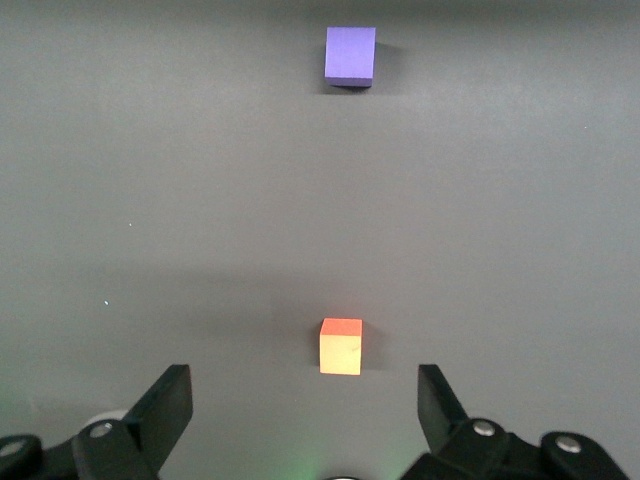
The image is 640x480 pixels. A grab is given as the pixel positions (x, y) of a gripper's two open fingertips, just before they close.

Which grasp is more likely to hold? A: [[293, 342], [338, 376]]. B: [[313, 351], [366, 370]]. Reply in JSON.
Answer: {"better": "B", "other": "slips"}

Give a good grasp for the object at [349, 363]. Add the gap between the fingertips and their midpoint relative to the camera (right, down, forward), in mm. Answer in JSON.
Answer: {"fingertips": [[317, 343], [367, 345]], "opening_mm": 78, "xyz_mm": [30, 160, 600]}

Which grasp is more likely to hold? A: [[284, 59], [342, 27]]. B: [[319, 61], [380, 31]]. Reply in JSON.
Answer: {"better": "B", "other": "slips"}

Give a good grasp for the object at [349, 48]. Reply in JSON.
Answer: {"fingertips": [[321, 59], [382, 59]]}

